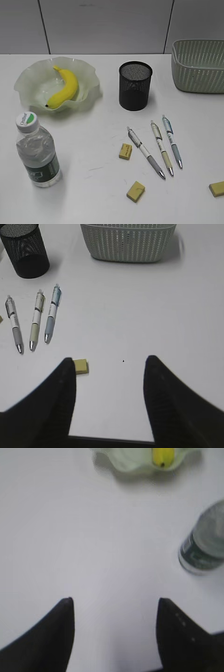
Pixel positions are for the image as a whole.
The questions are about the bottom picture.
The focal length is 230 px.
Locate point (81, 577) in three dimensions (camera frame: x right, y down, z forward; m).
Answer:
(-0.044, 0.024, 0.338)

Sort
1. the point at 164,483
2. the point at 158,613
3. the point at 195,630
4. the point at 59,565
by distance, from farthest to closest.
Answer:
the point at 164,483 → the point at 59,565 → the point at 158,613 → the point at 195,630

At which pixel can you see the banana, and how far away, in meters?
[163, 454], 0.350 meters

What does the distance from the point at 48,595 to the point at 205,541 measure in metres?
0.215

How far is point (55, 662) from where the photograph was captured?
8.9 cm

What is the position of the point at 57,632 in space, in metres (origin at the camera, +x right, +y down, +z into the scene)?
(-0.021, 0.028, 0.090)

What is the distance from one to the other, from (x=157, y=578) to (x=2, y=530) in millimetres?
251

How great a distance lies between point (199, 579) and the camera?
0.332 meters

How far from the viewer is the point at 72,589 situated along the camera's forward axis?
0.332m

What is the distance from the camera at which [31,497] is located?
1.293 feet

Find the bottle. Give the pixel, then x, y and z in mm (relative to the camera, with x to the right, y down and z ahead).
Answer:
[220,532], at (106, -27, 232)

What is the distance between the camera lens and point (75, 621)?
316 millimetres

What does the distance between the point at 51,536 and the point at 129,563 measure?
5.05 inches

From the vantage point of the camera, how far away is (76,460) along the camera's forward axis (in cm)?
42.2

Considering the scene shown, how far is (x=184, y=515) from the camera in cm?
37.0

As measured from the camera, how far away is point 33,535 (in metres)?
0.366

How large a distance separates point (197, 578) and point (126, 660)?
14.5 centimetres

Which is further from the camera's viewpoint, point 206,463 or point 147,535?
point 206,463

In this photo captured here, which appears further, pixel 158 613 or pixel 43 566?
pixel 43 566
